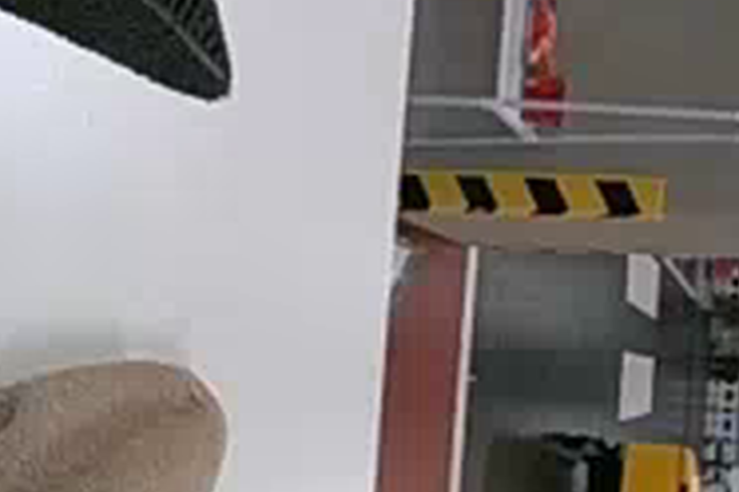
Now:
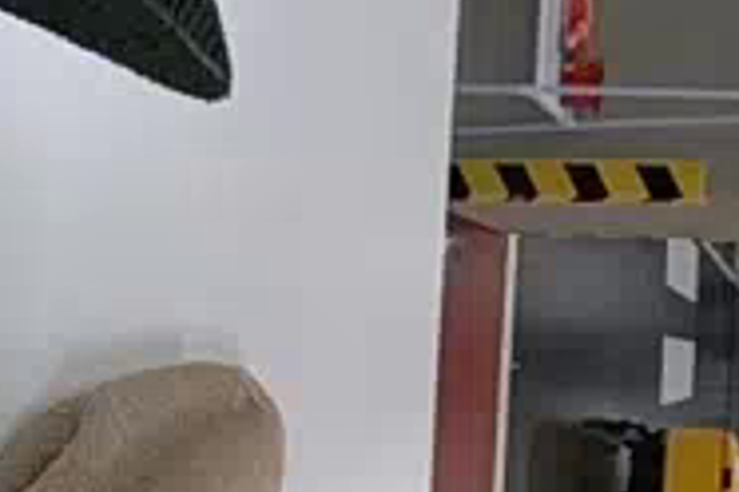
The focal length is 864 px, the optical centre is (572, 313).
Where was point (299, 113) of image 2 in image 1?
[247, 116]
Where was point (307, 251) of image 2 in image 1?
[252, 253]
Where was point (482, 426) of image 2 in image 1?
[438, 438]
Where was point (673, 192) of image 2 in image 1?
[631, 208]
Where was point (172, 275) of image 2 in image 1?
[112, 271]
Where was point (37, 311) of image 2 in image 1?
out of view
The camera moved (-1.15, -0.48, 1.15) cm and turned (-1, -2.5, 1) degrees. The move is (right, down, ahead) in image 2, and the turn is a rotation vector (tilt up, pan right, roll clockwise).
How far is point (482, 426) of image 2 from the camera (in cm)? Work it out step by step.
Match in image 1: (438, 438)
Lens distortion: small
Corrected for the turn = (438, 438) rotated by (1, 2.5, -1) degrees = (479, 424)
Shift in x = 479 − 482 = -3 px, too small to triangulate
Depth by eye ≈ 299.5 cm
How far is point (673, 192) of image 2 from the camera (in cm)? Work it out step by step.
Match in image 1: (631, 208)
Lens distortion: small
Corrected for the turn = (631, 208) rotated by (1, 2.5, -1) degrees = (667, 191)
Shift in x = 667 − 673 = -6 px, too small to triangulate
Depth by eye ≈ 216.5 cm
